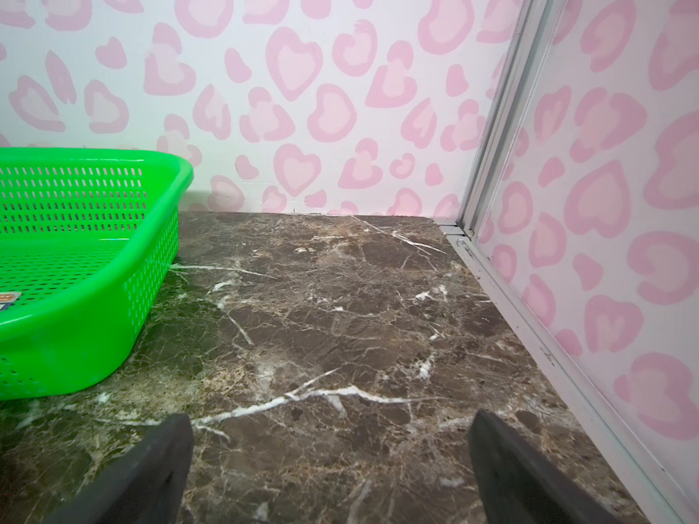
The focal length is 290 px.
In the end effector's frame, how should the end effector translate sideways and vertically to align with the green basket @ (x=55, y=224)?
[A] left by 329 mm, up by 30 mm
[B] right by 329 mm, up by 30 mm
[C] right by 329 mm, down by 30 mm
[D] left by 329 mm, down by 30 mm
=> D
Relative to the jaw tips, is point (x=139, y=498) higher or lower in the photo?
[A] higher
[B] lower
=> B
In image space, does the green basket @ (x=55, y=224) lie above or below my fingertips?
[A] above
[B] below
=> A
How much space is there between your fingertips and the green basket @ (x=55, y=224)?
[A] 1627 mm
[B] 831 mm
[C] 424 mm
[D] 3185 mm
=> C
